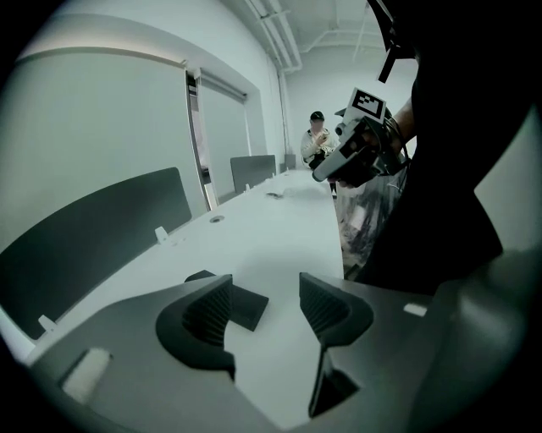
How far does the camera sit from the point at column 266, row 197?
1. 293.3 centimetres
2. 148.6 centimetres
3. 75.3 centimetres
3. 75.3 centimetres
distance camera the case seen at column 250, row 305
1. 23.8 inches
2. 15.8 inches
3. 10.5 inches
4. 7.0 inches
4. 7.0 inches
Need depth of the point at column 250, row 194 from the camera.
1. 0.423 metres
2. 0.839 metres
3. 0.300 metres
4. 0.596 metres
2. 0.839 metres
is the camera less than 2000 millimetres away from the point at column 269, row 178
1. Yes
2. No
1. Yes
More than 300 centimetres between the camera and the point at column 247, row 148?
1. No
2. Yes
1. No
